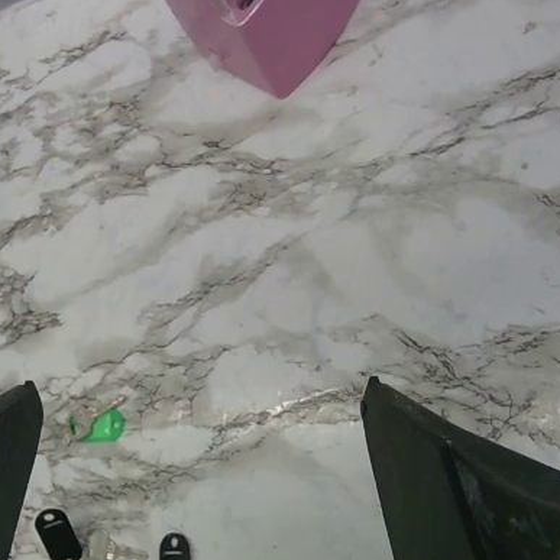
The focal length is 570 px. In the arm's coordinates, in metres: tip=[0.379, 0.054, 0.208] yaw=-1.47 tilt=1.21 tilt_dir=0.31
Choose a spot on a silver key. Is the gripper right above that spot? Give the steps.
Silver key: pixel (102, 552)
Spot straight below the gripper: (381, 445)
Gap right in the picture ≈ -0.195 m
Gap up in the picture ≈ -0.063 m
Picture right, in the arm's axes = (cos(yaw), sin(yaw)) = (cos(-1.47), sin(-1.47)) = (0.101, -0.995)
Picture up, in the arm's axes = (-sin(yaw), cos(yaw)) = (0.995, 0.101)
Move = gap right × picture right + gap up × picture up = -0.195 × (0.101, -0.995) + (-0.063) × (0.995, 0.101) = (-0.082, 0.188) m
Goal = tip + move = (0.379, 0.054) + (-0.082, 0.188) = (0.297, 0.242) m
Distance to move = √((-0.082)² + 0.188²) = 0.205 m
Lined up (within 0.02 m)? 0.205 ≥ 0.02, so no
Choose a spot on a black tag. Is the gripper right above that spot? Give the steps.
Black tag: pixel (61, 541)
Spot straight below the gripper: (381, 445)
Gap right in the picture ≈ -0.217 m
Gap up in the picture ≈ -0.055 m
Picture right, in the arm's axes = (cos(yaw), sin(yaw)) = (cos(-1.47), sin(-1.47)) = (0.101, -0.995)
Picture up, in the arm's axes = (-sin(yaw), cos(yaw)) = (0.995, 0.101)
Move = gap right × picture right + gap up × picture up = -0.217 × (0.101, -0.995) + (-0.055) × (0.995, 0.101) = (-0.077, 0.210) m
Goal = tip + move = (0.379, 0.054) + (-0.077, 0.210) = (0.302, 0.264) m
Distance to move = √((-0.077)² + 0.210²) = 0.224 m
Lined up (within 0.02 m)? 0.224 ≥ 0.02, so no
